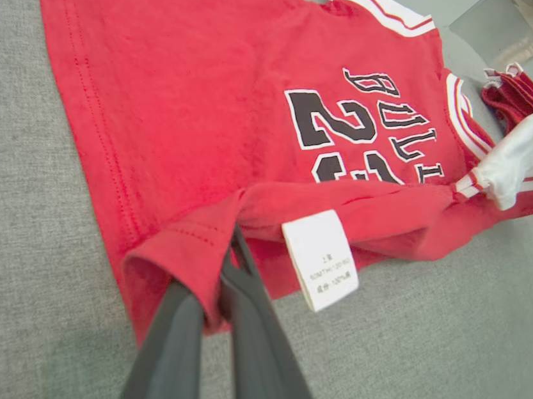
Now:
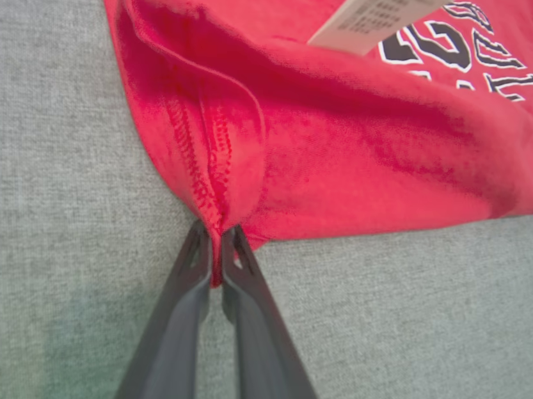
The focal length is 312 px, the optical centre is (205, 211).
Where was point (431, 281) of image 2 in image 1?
[349, 324]
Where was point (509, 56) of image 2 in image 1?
[413, 114]
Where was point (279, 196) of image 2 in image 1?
hidden
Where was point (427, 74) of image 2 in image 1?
[337, 154]
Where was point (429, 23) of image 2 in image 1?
[341, 103]
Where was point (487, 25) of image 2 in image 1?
[393, 91]
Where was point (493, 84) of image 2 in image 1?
[398, 145]
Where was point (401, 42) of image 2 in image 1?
[316, 128]
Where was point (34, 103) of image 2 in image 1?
[29, 240]
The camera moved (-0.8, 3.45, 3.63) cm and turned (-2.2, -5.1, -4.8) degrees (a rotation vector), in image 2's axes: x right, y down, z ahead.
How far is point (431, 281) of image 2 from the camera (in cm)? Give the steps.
Match in image 1: (349, 324)
Lens distortion: small
With the camera's turn undone = (349, 324) rotated by (2.2, 5.1, 4.8) degrees = (372, 329)
Parallax in x = 372 - 431 = -59 px
Pixels from centre = 372 - 205 = 167 px
Depth = (focal length * move right - pixels from centre * move ahead) / parallax = (312 * (-0.8) - 167 * 3.63) / (-59) = (-249.6 - 606.21) / (-59) = -855.81 / (-59) = 14.5 cm
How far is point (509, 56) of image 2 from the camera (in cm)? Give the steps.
Match in image 1: (413, 114)
Lens distortion: too large to triangulate
Depth ≈ 22.2 cm
